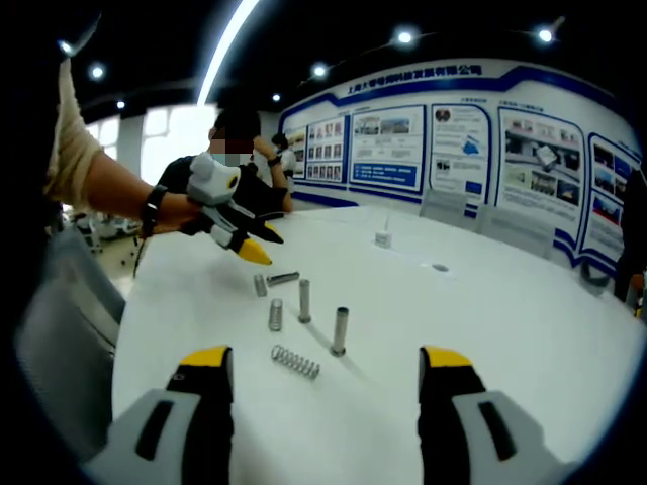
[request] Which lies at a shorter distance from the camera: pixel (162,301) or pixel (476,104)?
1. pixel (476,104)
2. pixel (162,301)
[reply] 2. pixel (162,301)
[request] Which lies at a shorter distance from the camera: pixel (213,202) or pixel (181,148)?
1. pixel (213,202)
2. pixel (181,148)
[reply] 1. pixel (213,202)
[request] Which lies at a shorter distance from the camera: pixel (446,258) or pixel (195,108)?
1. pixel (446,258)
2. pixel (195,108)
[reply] 1. pixel (446,258)
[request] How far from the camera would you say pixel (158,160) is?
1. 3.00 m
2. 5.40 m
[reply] 1. 3.00 m
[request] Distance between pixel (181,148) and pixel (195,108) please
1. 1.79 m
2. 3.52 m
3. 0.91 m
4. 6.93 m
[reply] 3. 0.91 m
